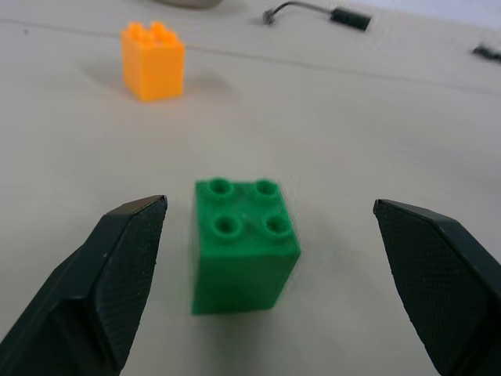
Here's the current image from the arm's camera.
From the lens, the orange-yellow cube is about 20 cm away.
